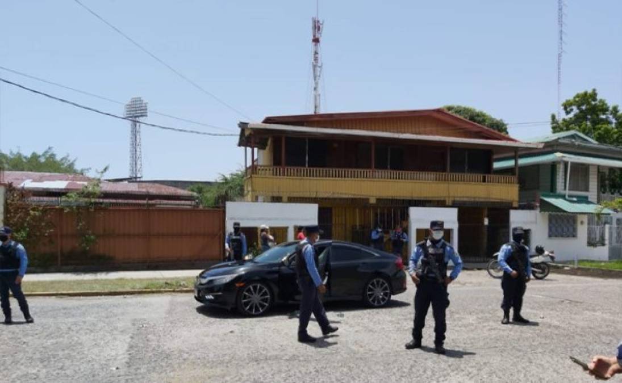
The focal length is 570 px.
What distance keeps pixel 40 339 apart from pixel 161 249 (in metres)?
10.6

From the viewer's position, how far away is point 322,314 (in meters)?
7.90

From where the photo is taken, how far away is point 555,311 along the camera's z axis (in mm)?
10523

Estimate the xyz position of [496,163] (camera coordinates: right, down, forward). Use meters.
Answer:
(9.72, -1.46, 29.70)

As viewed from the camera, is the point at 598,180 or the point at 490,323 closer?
the point at 490,323

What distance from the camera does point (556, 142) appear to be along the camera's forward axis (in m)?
26.9

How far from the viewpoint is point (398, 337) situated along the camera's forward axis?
7973 millimetres

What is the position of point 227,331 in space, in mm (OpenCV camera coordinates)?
(-1217, 2044, 8273)

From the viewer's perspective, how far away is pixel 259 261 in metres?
10.2

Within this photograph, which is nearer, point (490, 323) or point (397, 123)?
point (490, 323)

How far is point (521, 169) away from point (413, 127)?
7732 mm

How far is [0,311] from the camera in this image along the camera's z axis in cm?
1011

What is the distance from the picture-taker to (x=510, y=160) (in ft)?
95.5

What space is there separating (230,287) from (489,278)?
35.4 feet

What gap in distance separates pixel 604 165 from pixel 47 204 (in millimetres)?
24092

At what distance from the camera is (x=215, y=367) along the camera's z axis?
6266mm

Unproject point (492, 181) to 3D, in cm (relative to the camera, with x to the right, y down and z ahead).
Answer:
(809, -43, 2536)

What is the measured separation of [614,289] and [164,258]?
43.0 feet

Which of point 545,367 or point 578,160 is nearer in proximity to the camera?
point 545,367

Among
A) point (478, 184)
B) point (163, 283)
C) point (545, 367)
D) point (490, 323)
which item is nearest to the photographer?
point (545, 367)

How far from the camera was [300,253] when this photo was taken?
7750mm

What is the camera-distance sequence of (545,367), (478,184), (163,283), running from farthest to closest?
(478,184), (163,283), (545,367)

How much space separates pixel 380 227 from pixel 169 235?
812 centimetres
